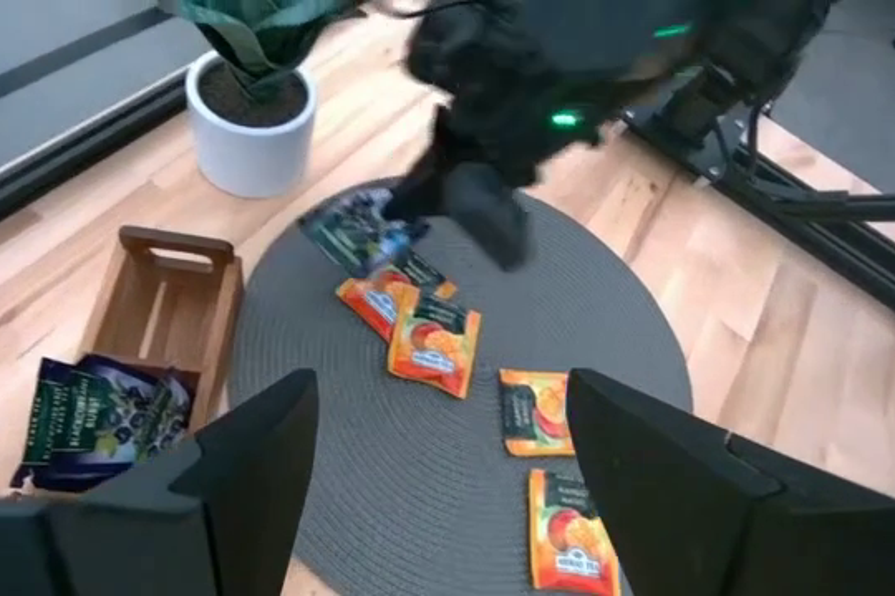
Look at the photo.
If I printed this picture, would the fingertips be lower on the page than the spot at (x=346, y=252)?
yes
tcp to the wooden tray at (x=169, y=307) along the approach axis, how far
25.2 cm
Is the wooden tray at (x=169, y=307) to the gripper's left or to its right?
left
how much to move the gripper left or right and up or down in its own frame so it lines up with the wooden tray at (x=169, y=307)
left by 16.9 cm and down by 7.4 cm
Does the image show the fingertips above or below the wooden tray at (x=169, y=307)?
below
